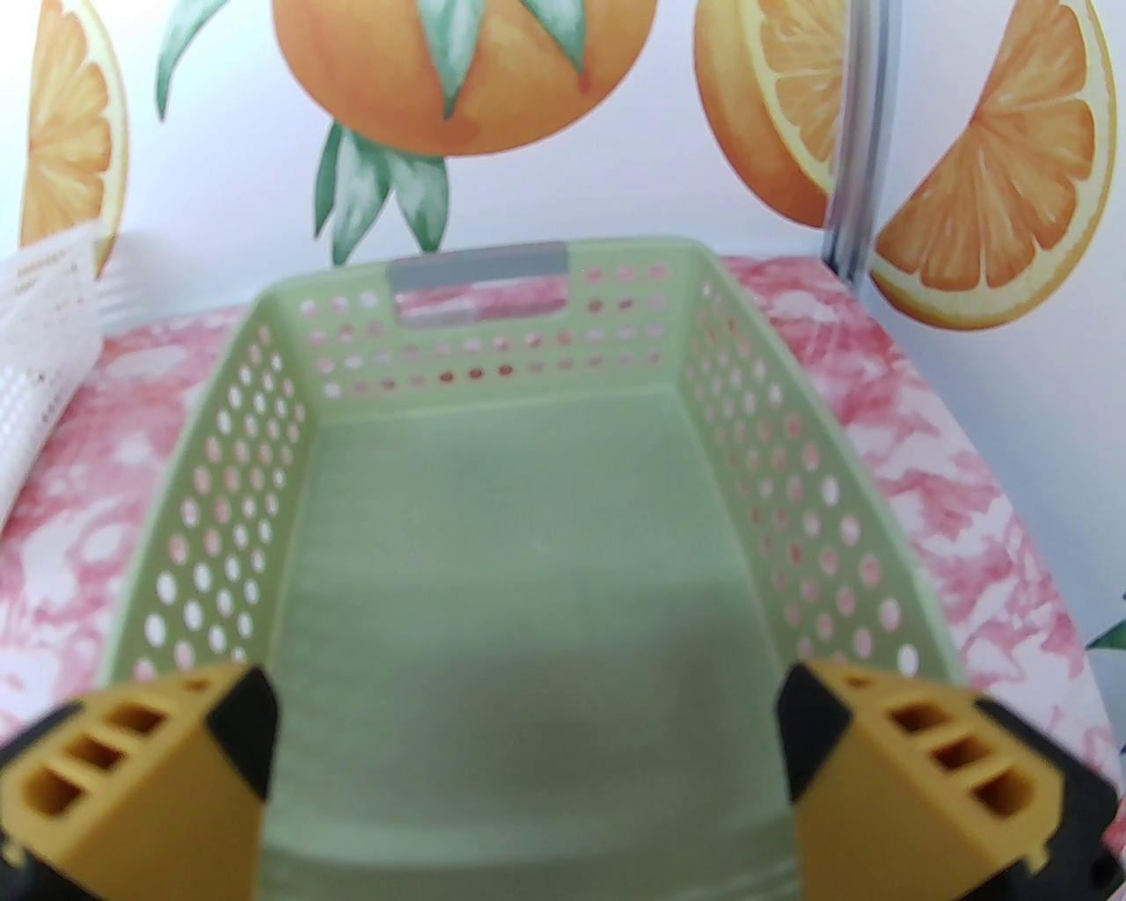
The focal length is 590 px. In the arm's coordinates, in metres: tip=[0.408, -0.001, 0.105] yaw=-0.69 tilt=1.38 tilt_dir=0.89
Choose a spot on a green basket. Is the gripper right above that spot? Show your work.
Green basket: at (220, 493)
Where the gripper would land: (552, 827)
Gap right in the picture ≈ -0.115 m
Gap up in the picture ≈ 0.092 m
Picture right, in the arm's axes = (cos(yaw), sin(yaw)) = (cos(-0.69), sin(-0.69)) = (0.771, -0.637)
Picture up, in the arm's axes = (-sin(yaw), cos(yaw)) = (0.637, 0.771)
Move = gap right × picture right + gap up × picture up = -0.115 × (0.771, -0.637) + 0.092 × (0.637, 0.771) = (-0.030, 0.144) m
Target = tip + move = (0.408, -0.001) + (-0.030, 0.144) = (0.378, 0.143) m
Length of the move = √((-0.030)² + 0.144²) = 0.147 m
Lined up (within 0.02 m)? 0.147 ≥ 0.02, so no
